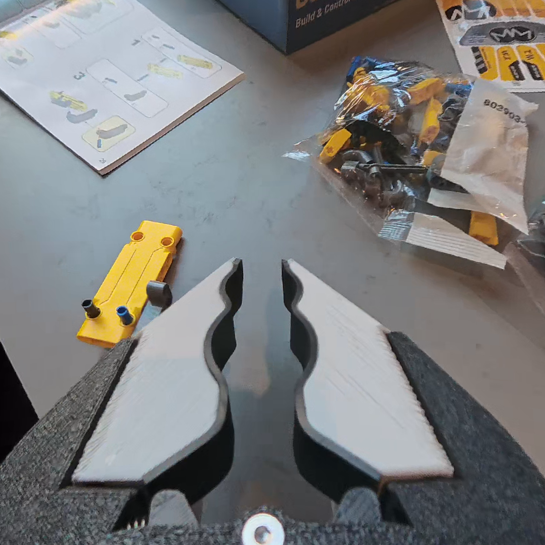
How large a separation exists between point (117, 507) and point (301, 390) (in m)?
0.041

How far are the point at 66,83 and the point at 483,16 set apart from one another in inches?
12.58

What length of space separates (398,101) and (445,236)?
79mm

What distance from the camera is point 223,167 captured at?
0.230 m

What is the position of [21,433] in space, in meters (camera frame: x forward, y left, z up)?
(0.269, 0.193, -0.125)

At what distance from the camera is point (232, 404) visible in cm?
15.9

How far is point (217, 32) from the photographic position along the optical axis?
0.982ft

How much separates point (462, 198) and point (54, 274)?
0.718 feet

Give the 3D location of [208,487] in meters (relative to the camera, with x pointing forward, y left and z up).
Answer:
(0.070, 0.013, -0.043)

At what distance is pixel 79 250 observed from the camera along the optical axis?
0.200 metres

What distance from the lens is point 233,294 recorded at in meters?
0.119

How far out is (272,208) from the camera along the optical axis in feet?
0.701

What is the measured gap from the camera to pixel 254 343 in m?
0.173

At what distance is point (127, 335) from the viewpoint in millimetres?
158

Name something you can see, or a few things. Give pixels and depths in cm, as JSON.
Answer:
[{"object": "parts bags", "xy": [411, 153], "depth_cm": 21.9}, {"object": "booklet", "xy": [94, 63], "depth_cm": 27.4}, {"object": "table", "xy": [232, 167], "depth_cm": 23.0}]
